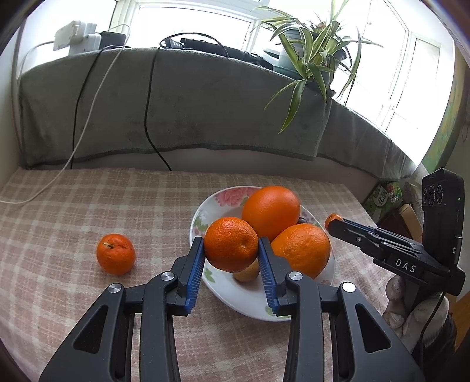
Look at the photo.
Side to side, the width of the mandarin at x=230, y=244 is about 3.3 cm.
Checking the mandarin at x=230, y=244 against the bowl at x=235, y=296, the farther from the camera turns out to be the bowl.
